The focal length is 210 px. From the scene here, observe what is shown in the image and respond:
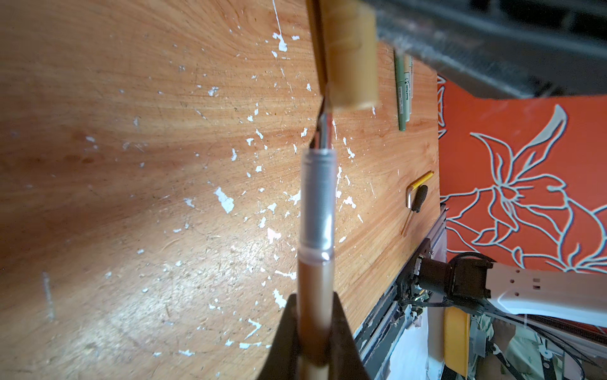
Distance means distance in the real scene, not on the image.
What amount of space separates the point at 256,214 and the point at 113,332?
10.6 cm

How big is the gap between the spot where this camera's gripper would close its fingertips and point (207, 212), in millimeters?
98

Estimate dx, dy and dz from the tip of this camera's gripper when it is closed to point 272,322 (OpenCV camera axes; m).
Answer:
(-0.033, 0.071, 0.105)

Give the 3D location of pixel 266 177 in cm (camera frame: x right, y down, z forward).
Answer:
(-3.7, -0.4, 18.9)

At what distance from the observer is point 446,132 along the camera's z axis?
65.9 centimetres

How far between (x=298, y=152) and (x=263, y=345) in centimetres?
17.1

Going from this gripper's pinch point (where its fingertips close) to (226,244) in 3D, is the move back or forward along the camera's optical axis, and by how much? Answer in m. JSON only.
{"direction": "forward", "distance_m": 0.070}

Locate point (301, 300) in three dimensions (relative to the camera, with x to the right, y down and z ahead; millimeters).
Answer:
(-2, 35, 68)

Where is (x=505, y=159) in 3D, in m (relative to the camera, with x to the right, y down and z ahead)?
(0.535, -0.060, 0.580)

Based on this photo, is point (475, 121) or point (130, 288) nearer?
point (130, 288)

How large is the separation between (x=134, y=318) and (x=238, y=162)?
0.110 m

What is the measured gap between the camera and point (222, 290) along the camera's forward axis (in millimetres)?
163

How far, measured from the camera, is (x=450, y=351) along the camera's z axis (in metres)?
0.731

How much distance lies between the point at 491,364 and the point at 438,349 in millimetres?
741

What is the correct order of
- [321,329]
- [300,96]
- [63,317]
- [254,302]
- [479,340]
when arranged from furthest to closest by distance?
[479,340]
[300,96]
[254,302]
[63,317]
[321,329]

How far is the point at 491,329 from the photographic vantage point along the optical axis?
1123 millimetres

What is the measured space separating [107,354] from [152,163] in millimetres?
102

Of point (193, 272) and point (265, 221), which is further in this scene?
point (265, 221)

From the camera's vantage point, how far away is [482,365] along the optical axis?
112.0 centimetres

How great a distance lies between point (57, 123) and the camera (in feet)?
0.334

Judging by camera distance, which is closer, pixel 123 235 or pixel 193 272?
pixel 123 235

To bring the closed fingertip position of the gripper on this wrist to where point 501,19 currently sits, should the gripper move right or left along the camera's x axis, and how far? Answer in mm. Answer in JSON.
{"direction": "right", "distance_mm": 43}

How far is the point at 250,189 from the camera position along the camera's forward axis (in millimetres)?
177

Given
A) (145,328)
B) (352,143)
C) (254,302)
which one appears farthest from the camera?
(352,143)

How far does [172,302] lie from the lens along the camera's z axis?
0.140 meters

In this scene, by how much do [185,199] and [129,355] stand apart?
0.291 feet

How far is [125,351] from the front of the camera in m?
0.123
